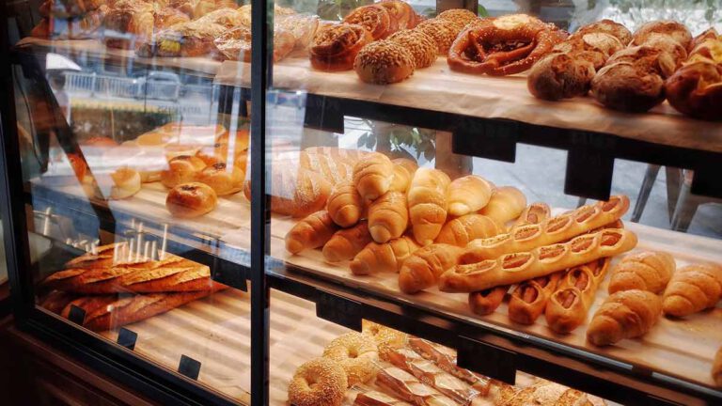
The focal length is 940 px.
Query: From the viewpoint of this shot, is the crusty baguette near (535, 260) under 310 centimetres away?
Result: yes
